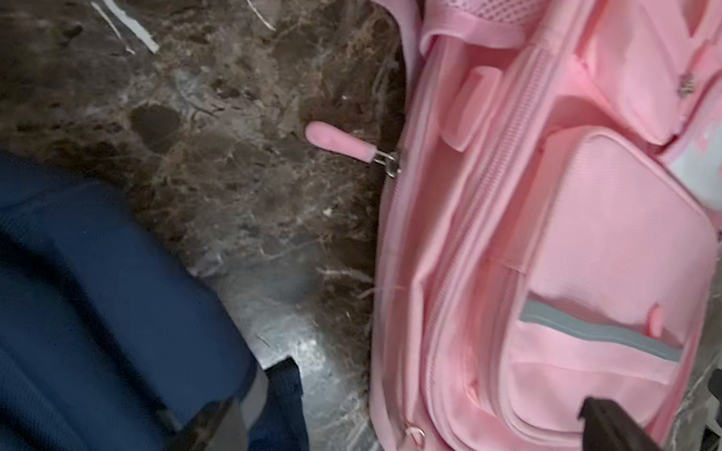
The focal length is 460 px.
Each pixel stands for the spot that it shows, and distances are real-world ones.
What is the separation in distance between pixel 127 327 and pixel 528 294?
15.3 centimetres

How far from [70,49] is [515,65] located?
156mm

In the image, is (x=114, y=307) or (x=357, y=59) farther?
(x=357, y=59)

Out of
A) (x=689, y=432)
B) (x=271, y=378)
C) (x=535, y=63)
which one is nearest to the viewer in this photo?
(x=535, y=63)

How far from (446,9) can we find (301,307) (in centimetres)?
14.0

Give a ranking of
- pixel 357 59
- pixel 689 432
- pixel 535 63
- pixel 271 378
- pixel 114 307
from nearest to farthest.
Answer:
pixel 114 307, pixel 535 63, pixel 357 59, pixel 271 378, pixel 689 432

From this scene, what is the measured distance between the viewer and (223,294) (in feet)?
0.67

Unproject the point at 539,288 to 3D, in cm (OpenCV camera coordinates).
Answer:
(8.3, 2.7, 21.1)

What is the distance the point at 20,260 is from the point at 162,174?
5.4cm

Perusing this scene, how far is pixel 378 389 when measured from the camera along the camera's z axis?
247 millimetres

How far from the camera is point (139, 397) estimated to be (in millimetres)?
163

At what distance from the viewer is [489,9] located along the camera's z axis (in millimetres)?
168

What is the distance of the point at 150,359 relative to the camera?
152 millimetres

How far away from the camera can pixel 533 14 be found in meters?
0.17

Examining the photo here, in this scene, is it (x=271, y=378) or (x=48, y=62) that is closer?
(x=48, y=62)

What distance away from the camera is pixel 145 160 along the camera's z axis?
17.2 cm

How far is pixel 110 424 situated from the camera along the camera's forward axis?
155 mm

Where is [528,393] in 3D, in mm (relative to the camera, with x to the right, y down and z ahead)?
(84, 77, 232)

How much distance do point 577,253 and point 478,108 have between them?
9.3 cm

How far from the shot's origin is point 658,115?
22.2 centimetres

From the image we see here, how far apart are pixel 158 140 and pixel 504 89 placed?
13.2cm

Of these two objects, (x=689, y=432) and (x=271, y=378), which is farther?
(x=689, y=432)

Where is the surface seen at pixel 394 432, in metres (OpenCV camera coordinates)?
(0.018, 0.092, 0.236)
